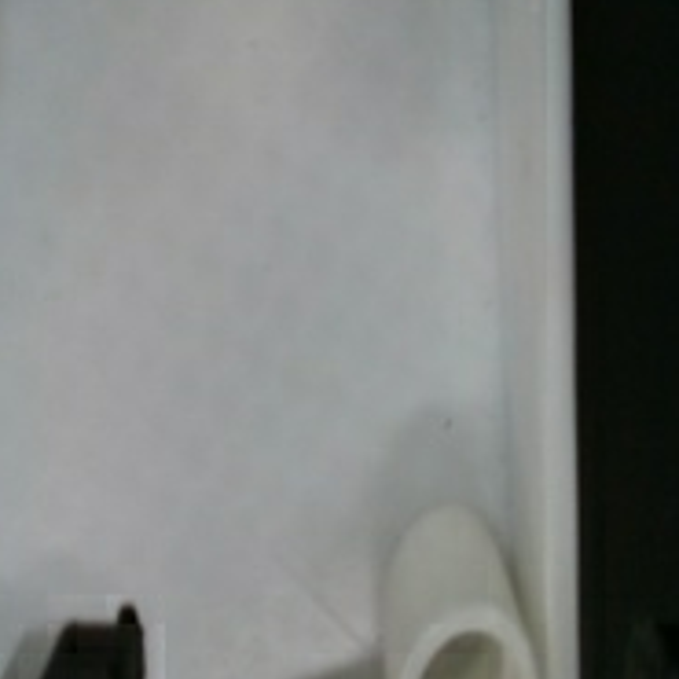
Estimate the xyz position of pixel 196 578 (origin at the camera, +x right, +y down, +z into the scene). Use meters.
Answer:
(-0.036, 0.034, 0.147)

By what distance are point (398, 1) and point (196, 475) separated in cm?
7.9

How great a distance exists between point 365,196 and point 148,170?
1.91 inches

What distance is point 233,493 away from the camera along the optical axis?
14.4 centimetres

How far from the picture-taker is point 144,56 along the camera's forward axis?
4.95 inches

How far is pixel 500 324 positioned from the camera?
14.2cm

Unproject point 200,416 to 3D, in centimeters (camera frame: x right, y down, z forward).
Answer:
(-3.4, 1.0, 14.0)

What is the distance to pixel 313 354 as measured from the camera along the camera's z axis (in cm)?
13.9

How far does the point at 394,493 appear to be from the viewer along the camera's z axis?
147 millimetres

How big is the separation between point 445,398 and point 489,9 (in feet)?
0.17

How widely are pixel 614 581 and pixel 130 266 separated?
13.5 cm

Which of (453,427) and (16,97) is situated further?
(453,427)

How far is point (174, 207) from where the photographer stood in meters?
0.13

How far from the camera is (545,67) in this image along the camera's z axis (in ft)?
0.41

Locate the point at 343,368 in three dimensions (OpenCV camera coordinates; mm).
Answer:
(1, 4, 141)

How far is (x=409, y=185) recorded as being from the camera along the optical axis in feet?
0.44

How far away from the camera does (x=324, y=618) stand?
151mm

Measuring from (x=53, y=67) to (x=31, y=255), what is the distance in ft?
0.08
